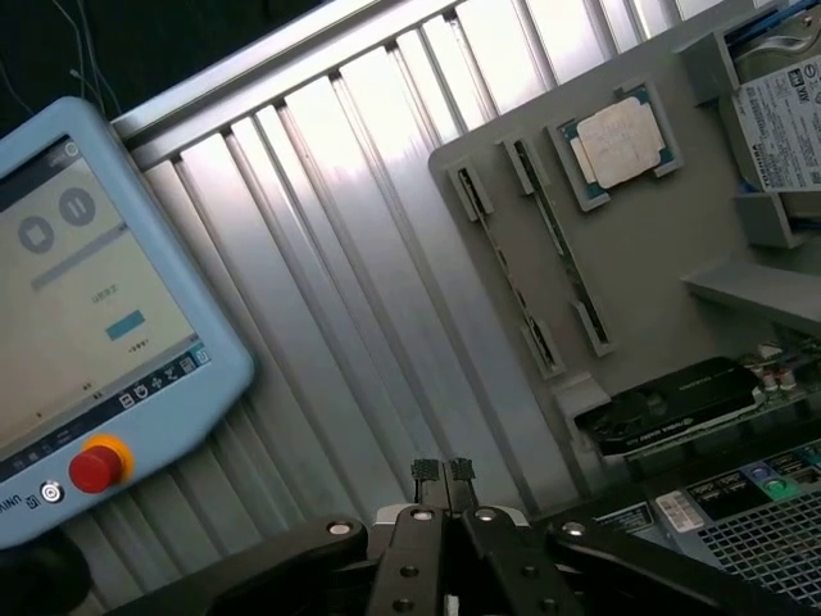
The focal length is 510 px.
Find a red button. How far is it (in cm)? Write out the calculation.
Pixel: (95, 469)
Endpoints: (85, 450), (107, 487)
Apparent size = √((107 − 85)² + (487 − 450)²) = 43 px
True size ≈ 2.8 cm
Distance from the camera = focal length × true size ÷ apparent size = 510 × 2.8 ÷ 43 = 33.2 cm
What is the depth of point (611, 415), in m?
0.303
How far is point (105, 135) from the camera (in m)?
0.309
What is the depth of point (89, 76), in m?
1.135
